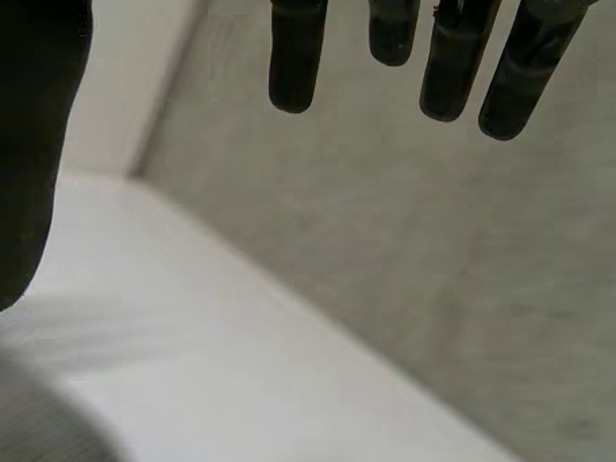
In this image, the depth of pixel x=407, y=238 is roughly 68.2 cm.
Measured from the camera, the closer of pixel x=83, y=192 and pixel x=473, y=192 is pixel x=473, y=192.
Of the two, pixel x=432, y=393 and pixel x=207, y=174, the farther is pixel x=207, y=174.
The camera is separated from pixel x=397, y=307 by 68.6 cm.
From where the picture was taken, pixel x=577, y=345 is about 57.6 cm away.
